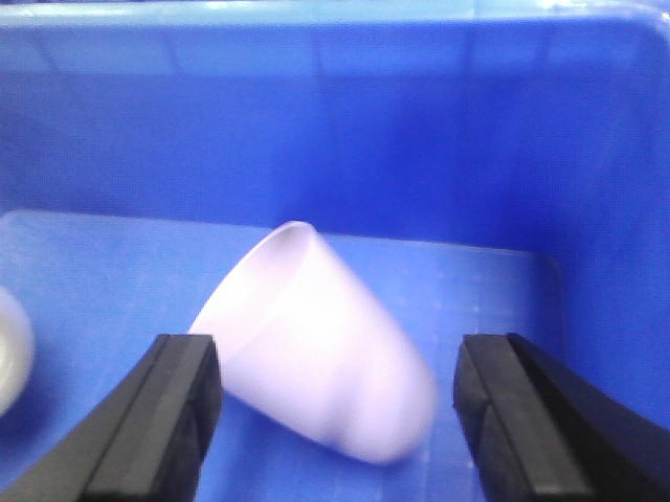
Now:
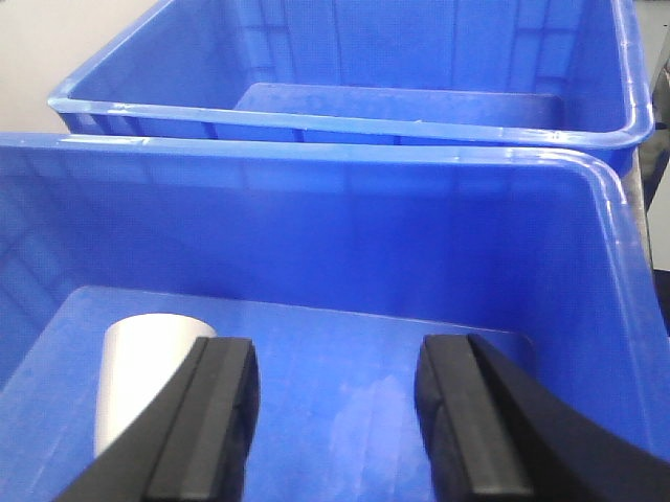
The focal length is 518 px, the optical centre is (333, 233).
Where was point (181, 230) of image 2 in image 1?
[110, 137]
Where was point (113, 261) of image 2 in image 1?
[41, 180]
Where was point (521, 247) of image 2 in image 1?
[556, 145]
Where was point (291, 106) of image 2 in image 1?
out of view
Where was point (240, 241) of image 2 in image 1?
[186, 149]
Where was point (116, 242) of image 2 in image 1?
[36, 154]
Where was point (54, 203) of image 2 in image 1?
out of view
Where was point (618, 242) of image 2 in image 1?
out of view
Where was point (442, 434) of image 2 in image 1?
on the gripper
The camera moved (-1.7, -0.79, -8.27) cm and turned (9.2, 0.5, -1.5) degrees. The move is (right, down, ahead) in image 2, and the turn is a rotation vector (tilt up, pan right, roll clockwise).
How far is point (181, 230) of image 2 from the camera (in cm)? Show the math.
Same point in image 1: (110, 137)
Lens distortion: small
Corrected for the turn = (110, 137) rotated by (-9.2, -0.5, 1.5) degrees = (110, 215)
Disparity in x = 110 - 181 = -71 px
Pixels from centre = 110 - 333 = -223 px
Depth = (focal length · move right - pixels from centre · move ahead) / disparity = (518 · (-1.7) - (-223) · (-8.27)) / (-71) = (-880.6 - 1844.21) / (-71) = -2724.81 / (-71) = 38.4 cm
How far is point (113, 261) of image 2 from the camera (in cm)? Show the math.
Same point in image 1: (41, 180)
Lens distortion: small
Corrected for the turn = (41, 180) rotated by (-9.2, -0.5, 1.5) degrees = (37, 256)
Disparity in x = 37 - 113 = -76 px
Pixels from centre = 37 - 333 = -296 px
Depth = (focal length · move right - pixels from centre · move ahead) / disparity = (518 · (-1.7) - (-296) · (-8.27)) / (-76) = (-880.6 - 2447.92) / (-76) = -3328.52 / (-76) = 43.8 cm
